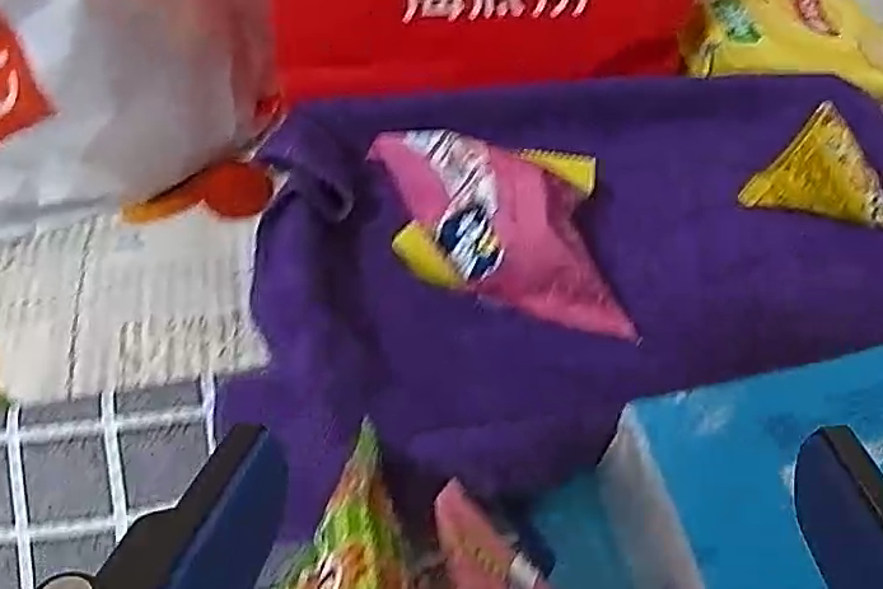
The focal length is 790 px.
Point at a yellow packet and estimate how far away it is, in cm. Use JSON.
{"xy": [820, 174], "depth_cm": 38.4}
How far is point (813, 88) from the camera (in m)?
0.454
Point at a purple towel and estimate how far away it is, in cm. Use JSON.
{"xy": [480, 392], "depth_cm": 30.4}
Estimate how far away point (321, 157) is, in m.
0.358
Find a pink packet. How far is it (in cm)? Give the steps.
Position in the image: (494, 214)
Edges: (484, 297), (532, 162)
Span in pixels = √((532 − 484)² + (297 − 162)²) = 143 px
Physical span ≈ 5.6 cm
Distance = focal length × physical span ÷ span in pixels = 790 × 5.6 ÷ 143 = 30.9 cm
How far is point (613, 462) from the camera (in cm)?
26.4
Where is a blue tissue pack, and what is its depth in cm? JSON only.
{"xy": [692, 490], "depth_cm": 22.4}
